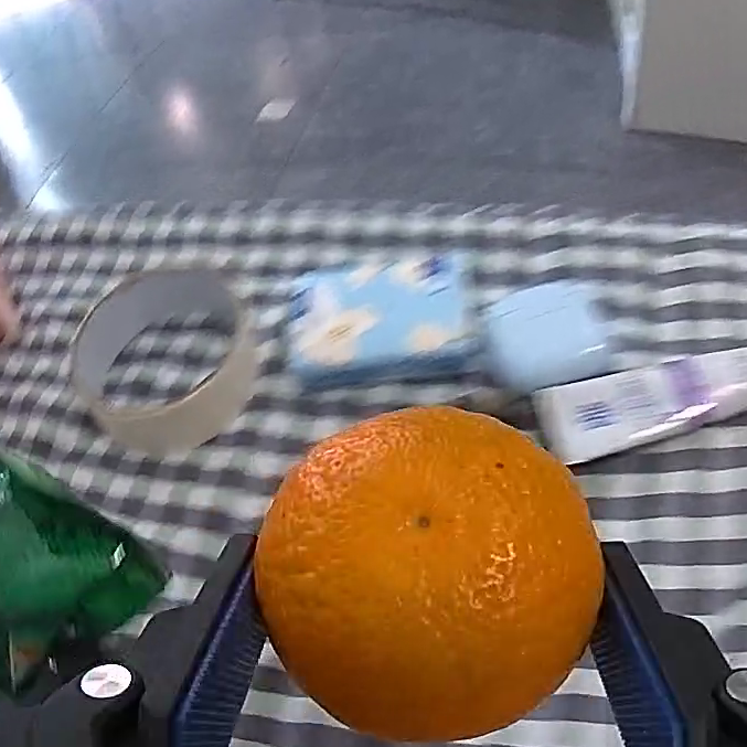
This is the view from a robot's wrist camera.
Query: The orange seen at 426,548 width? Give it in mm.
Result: 51 mm
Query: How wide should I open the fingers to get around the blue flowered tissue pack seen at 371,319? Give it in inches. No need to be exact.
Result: 3 in
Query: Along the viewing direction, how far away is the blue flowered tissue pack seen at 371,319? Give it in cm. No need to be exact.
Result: 27 cm
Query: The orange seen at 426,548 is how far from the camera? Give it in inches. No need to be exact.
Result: 3 in
